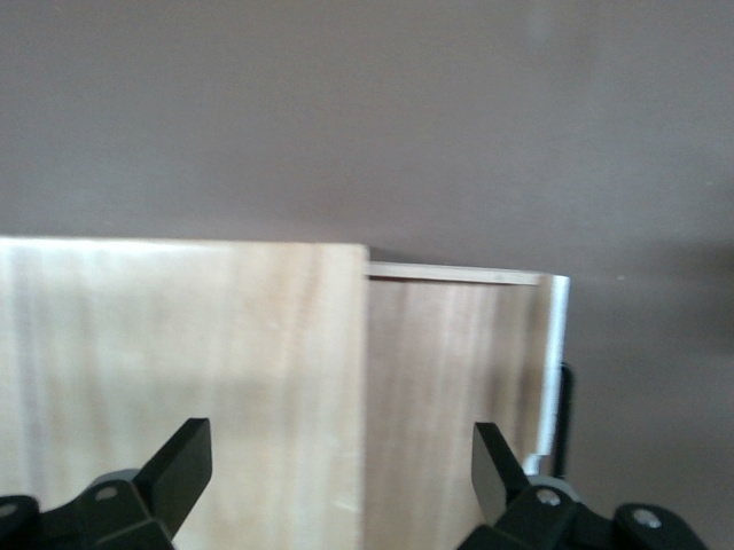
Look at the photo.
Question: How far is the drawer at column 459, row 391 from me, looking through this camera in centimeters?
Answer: About 40.5 cm.

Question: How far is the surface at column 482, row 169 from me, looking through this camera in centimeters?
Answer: About 50.8 cm.

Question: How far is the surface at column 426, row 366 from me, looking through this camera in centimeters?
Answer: About 40.3 cm.

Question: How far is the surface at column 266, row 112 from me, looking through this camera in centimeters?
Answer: About 49.3 cm.

